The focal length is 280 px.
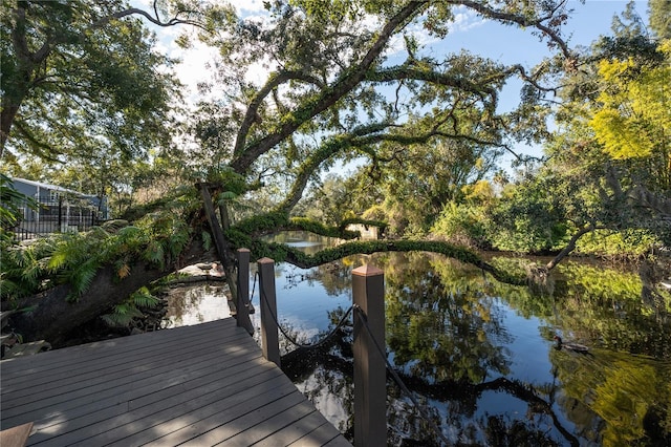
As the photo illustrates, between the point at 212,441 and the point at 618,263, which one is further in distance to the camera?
the point at 618,263

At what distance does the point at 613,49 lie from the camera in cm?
605

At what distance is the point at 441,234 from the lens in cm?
2380

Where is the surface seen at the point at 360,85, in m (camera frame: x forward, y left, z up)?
(8.77, -0.78, 4.38)

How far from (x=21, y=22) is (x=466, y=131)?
45.1 ft

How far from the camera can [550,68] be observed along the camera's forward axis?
7668 millimetres

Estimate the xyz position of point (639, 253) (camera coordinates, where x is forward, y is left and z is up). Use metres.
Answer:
(13.62, -14.98, -1.47)

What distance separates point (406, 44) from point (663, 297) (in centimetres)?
1285

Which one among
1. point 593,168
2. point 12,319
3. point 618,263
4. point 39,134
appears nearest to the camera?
point 12,319

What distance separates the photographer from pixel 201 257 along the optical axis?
256 inches

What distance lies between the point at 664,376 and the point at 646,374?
10.4 inches

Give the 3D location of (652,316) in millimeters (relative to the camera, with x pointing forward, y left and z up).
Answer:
(8477, -9742, -2850)

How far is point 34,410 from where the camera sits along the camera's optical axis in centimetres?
256

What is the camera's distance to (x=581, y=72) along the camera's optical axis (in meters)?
6.75

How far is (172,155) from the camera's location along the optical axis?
9.61m

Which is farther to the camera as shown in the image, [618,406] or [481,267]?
[481,267]

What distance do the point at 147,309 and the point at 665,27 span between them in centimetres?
3751

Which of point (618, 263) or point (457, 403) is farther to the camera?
point (618, 263)

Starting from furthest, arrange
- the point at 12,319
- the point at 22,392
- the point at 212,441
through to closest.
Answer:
the point at 12,319, the point at 22,392, the point at 212,441

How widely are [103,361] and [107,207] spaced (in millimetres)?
16247

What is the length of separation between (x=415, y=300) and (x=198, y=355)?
8.97 meters

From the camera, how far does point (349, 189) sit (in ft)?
42.6

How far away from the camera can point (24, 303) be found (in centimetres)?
444
